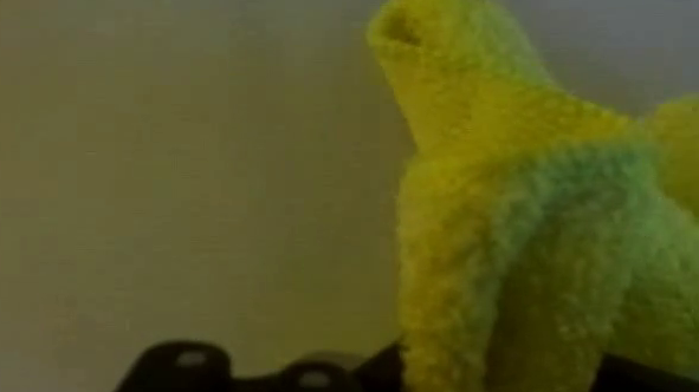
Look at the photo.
I'd like the distance from the camera to the point at (114, 30).
A: 3 cm
B: 12 cm
C: 6 cm
D: 23 cm
D
Kindly provide the distance between the point at (356, 291) and the point at (493, 246).
A: 122 cm
B: 58 cm
C: 27 cm
D: 13 cm
D
Check whether the distance from the camera to the point at (175, 121) is below 10 cm.
A: Yes
B: No
B
Straight-line distance, the point at (114, 30) to the point at (276, 232)?
A: 7 cm
B: 4 cm
A
Depth reading at the point at (356, 291)?
A: 55 cm
B: 26 cm
B
Range to the point at (292, 131)?
A: 36 cm
B: 24 cm
C: 16 cm
B
